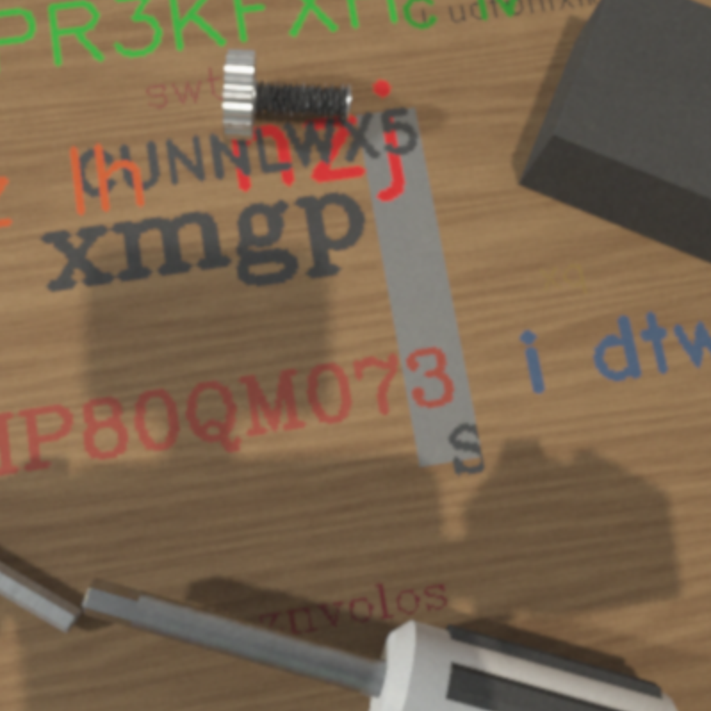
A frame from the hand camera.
Compute the distance from the fingertips to the bolt. Answer in centimeters. That's about 12.4 cm.
For this frame, decide whether the end effector is aligned with point 316,41 to within 3.3 cm. No.
For this frame, decide whether the end effector is aligned with the screwdriver to within 3 cm. No.
What side-to-side motion aligns the claw with point 396,56 (centimeters)? Probably 1.3 cm to the right.
